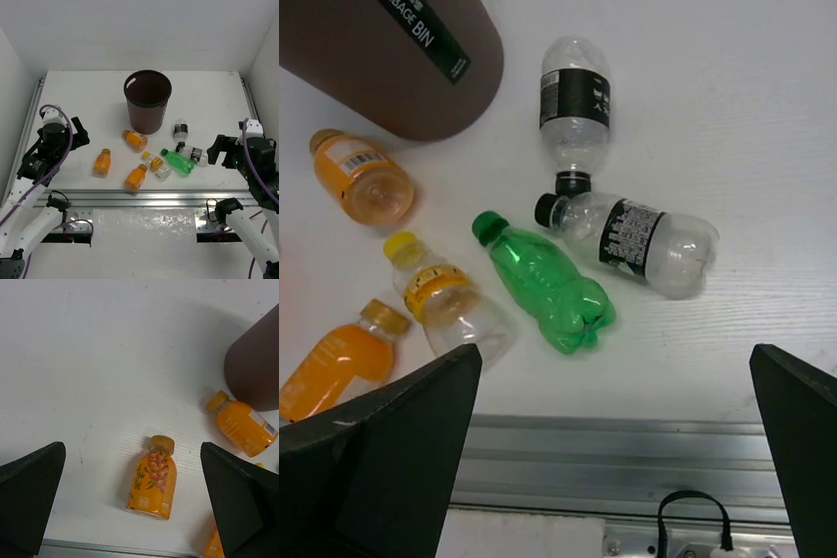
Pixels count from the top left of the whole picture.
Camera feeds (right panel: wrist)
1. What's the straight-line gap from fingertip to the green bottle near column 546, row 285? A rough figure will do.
About 22 centimeters.
